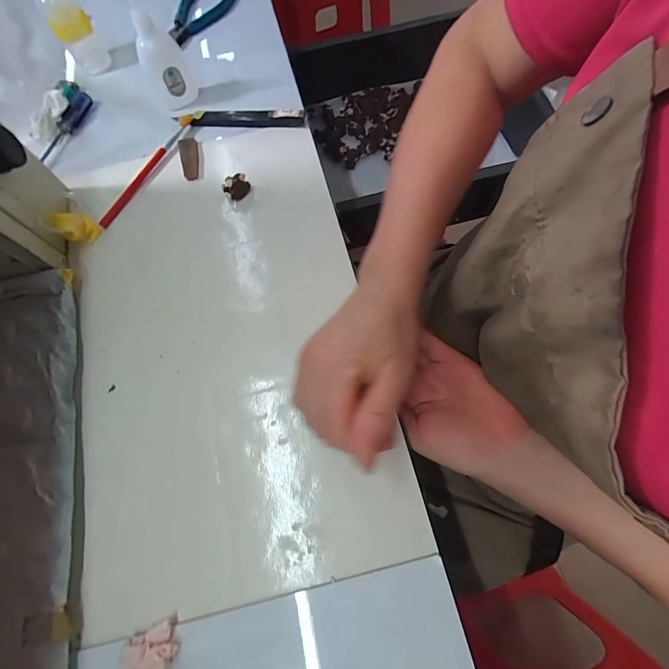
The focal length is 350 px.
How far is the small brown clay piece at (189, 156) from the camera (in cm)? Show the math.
Endpoints: (187, 138), (193, 180)
Physical span ≈ 4.3 cm
Apparent span = √((193 − 187)² + (180 − 138)²) = 42 px
Distance = focal length × physical span ÷ apparent span = 350 × 4.3 ÷ 42 = 35.8 cm
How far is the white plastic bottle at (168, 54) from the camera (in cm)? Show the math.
Endpoints: (135, 8), (183, 108)
Physical span ≈ 10.9 cm
Apparent span = √((183 − 135)² + (108 − 8)²) = 111 px
Distance = focal length × physical span ÷ apparent span = 350 × 10.9 ÷ 111 = 34.4 cm
